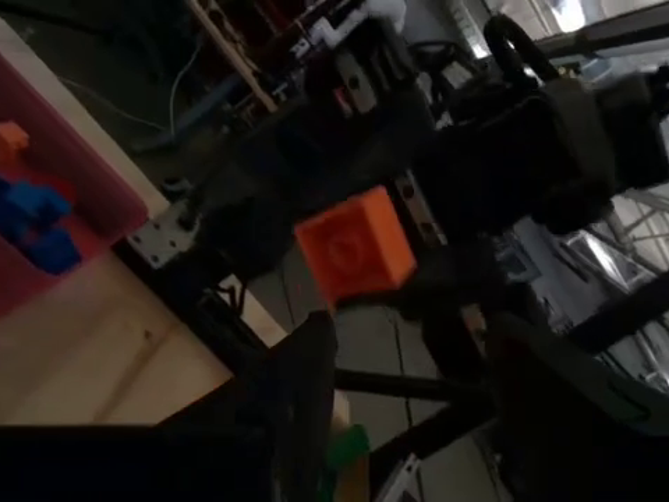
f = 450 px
i need the depth for the spot at pixel (112, 207)
A. 0.50 m B. 1.49 m C. 0.86 m
A
Estimate the distance from the camera to the spot at pixel (116, 62).
A. 3.06 m B. 6.15 m
A
Find the distance between the spot at pixel (396, 151) and the camera.
A. 0.21 m B. 0.39 m C. 1.31 m D. 0.71 m
A
Check whether the distance from the camera to the spot at pixel (169, 128) exceeds 4.1 m.
A. No B. Yes
A
please estimate depth for the spot at pixel (279, 437)
A. 0.03 m B. 0.13 m C. 0.06 m
C
What's the camera depth reading for the spot at pixel (138, 275)?
A. 0.84 m B. 0.53 m C. 1.31 m
B
Tell me the distance from the camera to the spot at pixel (233, 324).
A. 2.25 m B. 0.31 m C. 1.16 m D. 0.60 m
D
